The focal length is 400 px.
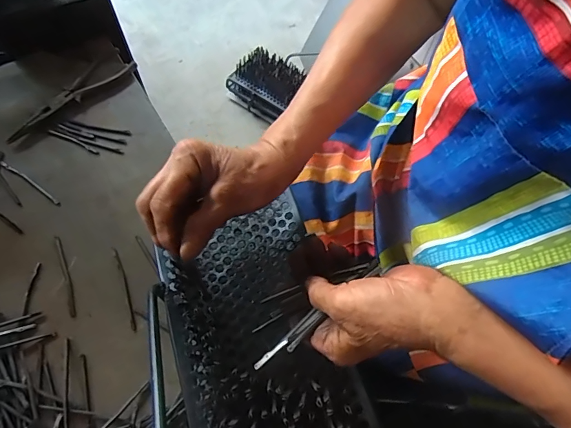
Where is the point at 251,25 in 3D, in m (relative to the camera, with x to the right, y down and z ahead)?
(-0.116, -0.642, 1.356)

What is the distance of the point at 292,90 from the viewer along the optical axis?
3.699 feet

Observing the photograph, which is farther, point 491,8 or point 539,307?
point 539,307

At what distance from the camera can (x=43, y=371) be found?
1.322 ft

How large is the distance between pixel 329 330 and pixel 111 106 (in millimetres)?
429

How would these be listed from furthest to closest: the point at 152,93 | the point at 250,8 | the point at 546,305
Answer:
the point at 250,8 → the point at 152,93 → the point at 546,305

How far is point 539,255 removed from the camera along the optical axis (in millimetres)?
231

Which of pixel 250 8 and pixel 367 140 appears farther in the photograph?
pixel 250 8

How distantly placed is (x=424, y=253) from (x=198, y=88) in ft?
3.587

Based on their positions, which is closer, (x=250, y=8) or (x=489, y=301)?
(x=489, y=301)

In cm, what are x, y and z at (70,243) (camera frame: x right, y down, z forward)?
(-25.2, 3.5, 45.9)

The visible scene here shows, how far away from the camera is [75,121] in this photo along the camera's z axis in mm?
525

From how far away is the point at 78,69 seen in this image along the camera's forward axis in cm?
55.9

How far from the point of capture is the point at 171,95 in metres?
1.222

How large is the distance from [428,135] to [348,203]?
17.4 cm

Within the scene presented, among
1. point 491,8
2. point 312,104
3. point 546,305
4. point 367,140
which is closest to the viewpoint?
point 491,8

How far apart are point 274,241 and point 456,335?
0.189 meters

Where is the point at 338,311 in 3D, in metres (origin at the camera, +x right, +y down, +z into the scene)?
(0.036, 0.067, 0.276)

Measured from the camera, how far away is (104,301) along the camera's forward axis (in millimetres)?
436

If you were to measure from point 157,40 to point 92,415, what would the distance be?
49.68 inches

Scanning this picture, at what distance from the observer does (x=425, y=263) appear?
29.7 centimetres

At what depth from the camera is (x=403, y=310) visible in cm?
25.6

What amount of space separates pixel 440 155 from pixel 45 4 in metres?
0.551
